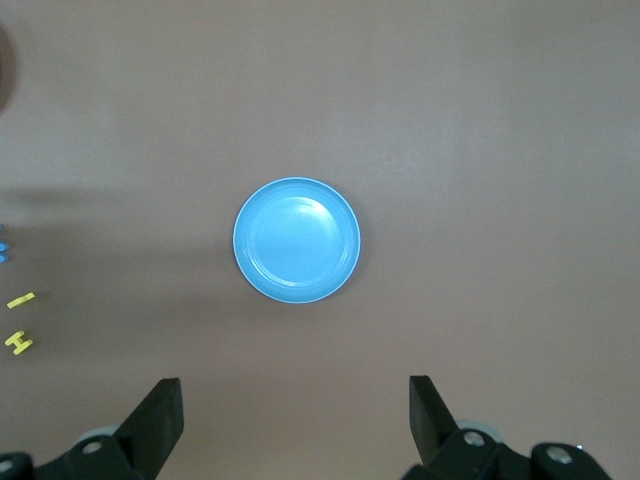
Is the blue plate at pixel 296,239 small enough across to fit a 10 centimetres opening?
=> no
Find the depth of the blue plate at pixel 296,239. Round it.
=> 0.62 metres
